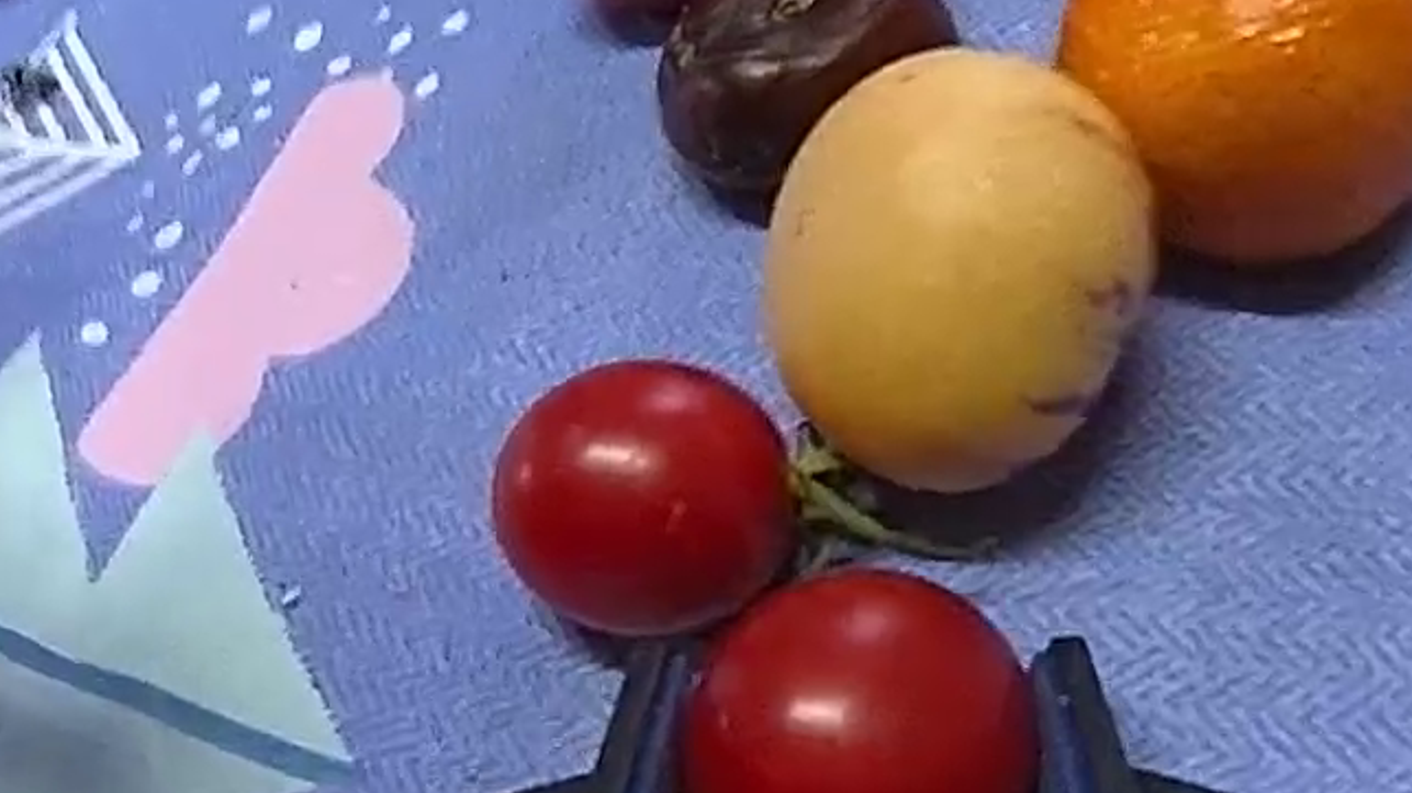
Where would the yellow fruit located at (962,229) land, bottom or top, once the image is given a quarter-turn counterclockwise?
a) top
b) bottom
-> a)
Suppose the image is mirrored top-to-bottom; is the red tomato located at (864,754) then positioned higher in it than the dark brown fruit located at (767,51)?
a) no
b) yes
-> b)
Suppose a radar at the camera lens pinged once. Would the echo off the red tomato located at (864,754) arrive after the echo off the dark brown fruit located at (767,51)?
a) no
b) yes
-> a)
